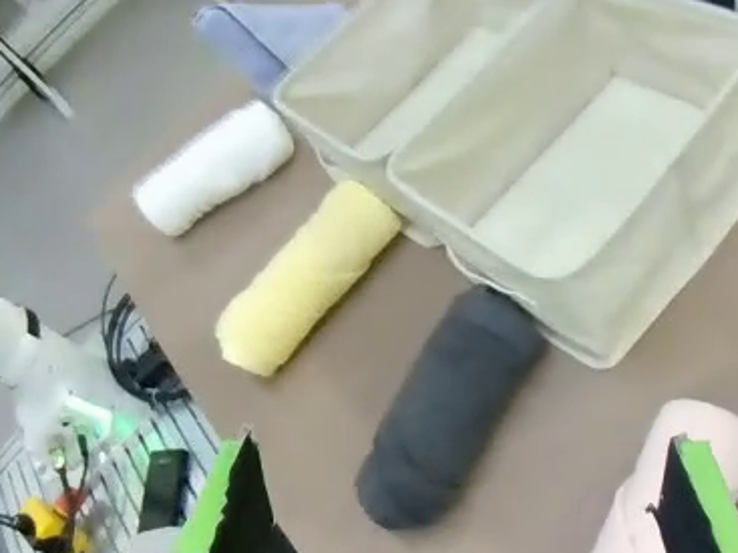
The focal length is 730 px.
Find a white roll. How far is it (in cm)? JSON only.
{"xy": [236, 153], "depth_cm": 87.2}
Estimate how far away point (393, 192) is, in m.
0.66
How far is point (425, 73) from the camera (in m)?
0.88
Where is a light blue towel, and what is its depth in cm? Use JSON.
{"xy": [264, 39], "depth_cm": 91.4}
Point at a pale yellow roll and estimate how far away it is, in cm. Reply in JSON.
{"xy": [334, 248], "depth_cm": 70.6}
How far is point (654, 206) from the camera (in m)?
0.50
